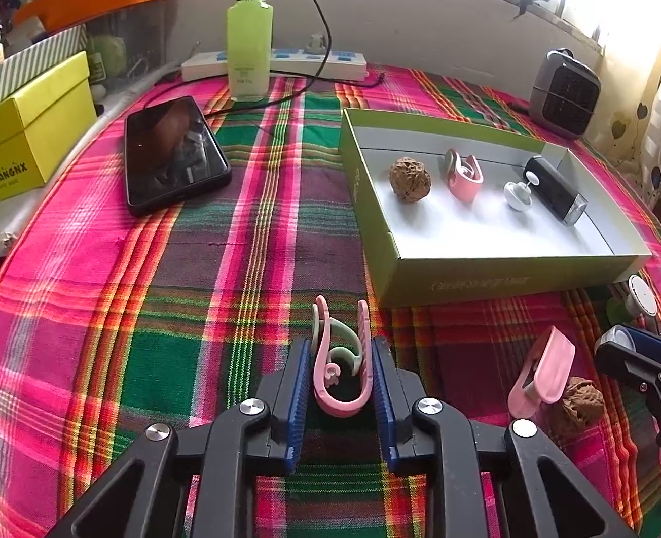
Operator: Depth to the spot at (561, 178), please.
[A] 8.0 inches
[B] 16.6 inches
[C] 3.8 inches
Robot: [A] 8.0 inches
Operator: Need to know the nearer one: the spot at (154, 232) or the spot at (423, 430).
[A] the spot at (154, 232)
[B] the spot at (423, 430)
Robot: [B] the spot at (423, 430)
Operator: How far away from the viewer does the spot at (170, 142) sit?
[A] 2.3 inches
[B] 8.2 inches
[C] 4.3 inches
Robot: [B] 8.2 inches
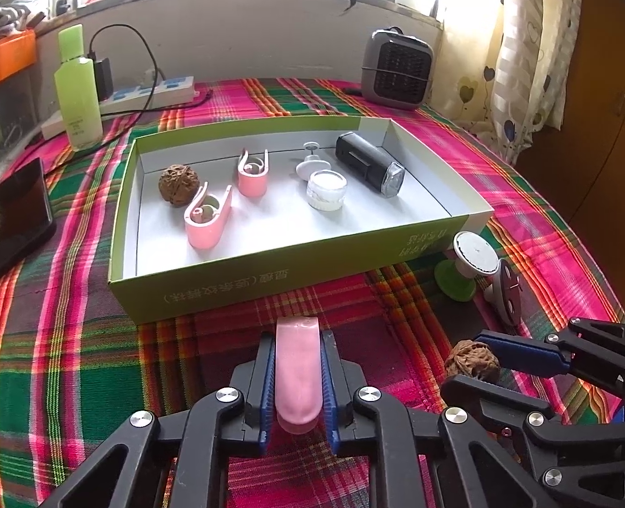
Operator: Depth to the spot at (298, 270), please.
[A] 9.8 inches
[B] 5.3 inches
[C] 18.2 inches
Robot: [B] 5.3 inches
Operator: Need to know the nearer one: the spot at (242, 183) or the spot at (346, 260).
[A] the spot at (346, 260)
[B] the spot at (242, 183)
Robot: [A] the spot at (346, 260)
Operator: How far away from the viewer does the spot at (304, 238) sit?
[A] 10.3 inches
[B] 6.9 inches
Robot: [B] 6.9 inches
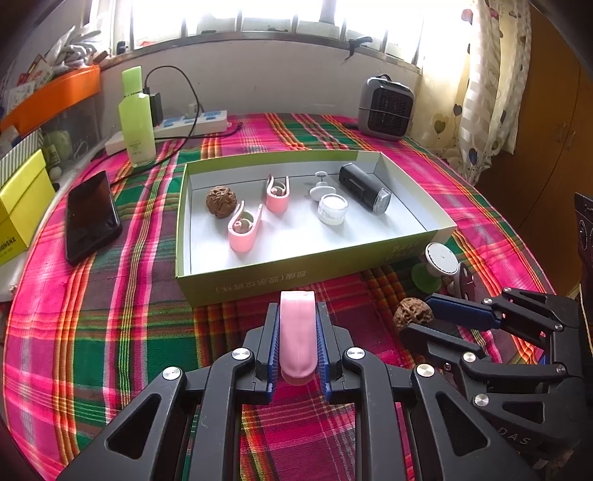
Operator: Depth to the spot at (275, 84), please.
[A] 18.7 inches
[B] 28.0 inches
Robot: [A] 18.7 inches
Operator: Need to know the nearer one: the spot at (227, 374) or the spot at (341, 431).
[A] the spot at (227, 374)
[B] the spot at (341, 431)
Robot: [A] the spot at (227, 374)
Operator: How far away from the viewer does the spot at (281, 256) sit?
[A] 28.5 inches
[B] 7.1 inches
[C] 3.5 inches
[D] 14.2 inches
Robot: [B] 7.1 inches
